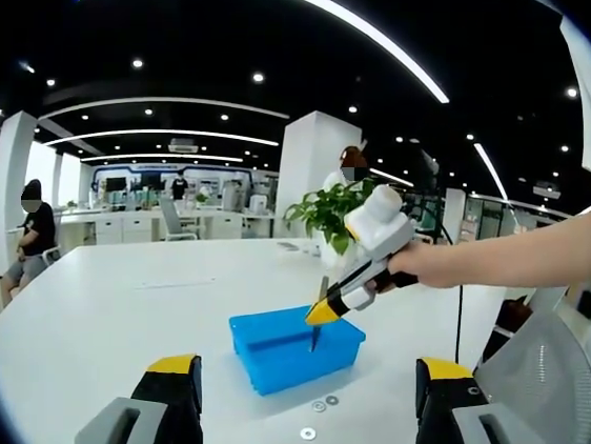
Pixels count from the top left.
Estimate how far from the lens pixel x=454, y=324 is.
382 mm
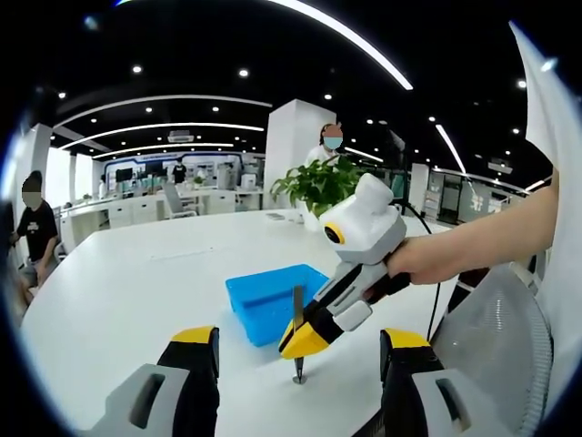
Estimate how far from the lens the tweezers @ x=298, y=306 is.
182 mm
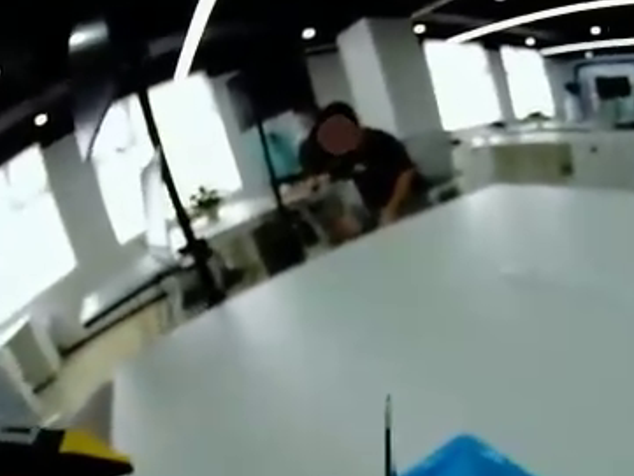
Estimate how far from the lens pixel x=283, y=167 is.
1964 mm
